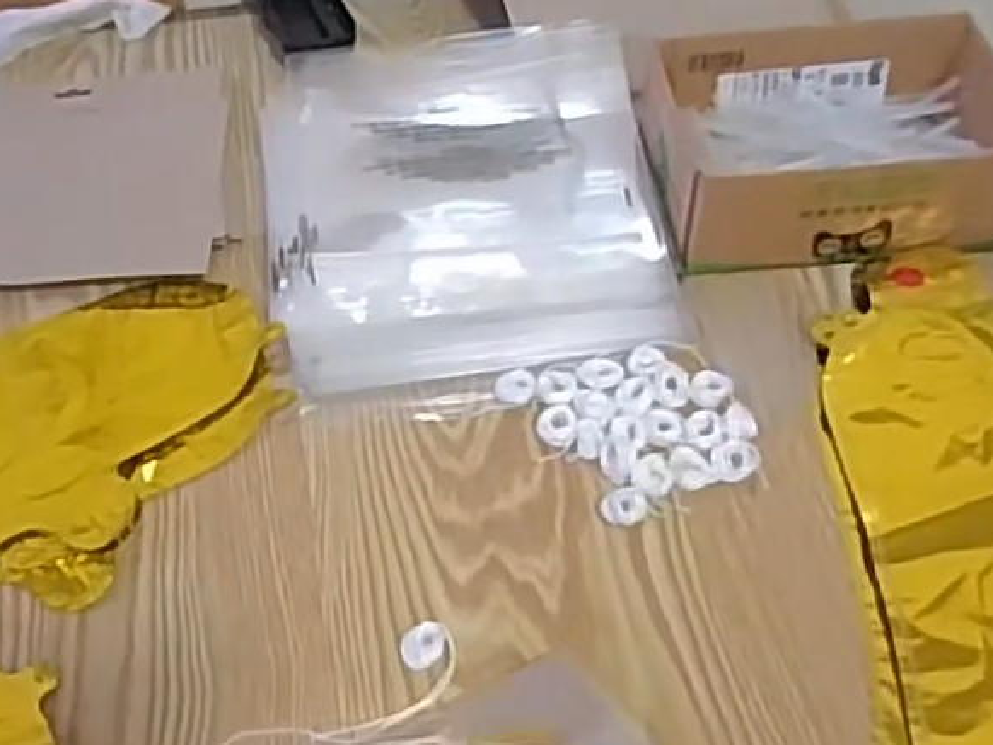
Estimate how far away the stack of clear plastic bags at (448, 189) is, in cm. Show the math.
Endpoints: (267, 238), (650, 181)
True span ~ 22.5 cm
Span in the image = sqrt((650 - 267)**2 + (238 - 181)**2) = 387 px
Focal length ~ 1190 px
Depth = focal length * true span / span in the image = 1190 * 22.5 / 387 = 69.2 cm
